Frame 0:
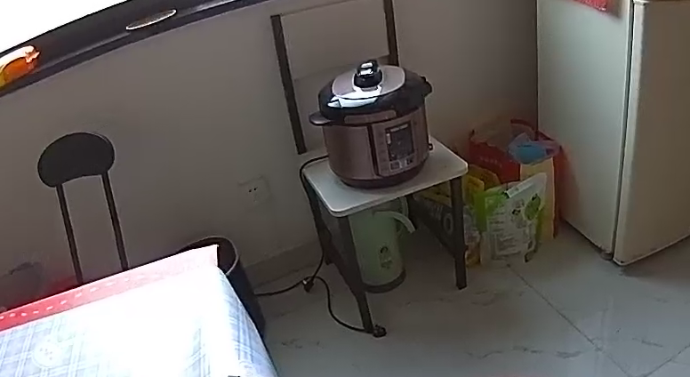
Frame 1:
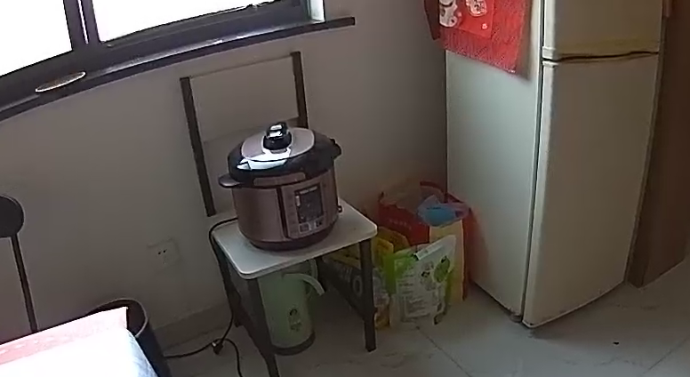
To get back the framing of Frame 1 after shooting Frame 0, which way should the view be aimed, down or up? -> Up
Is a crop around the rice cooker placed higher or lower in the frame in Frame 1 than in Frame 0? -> Lower
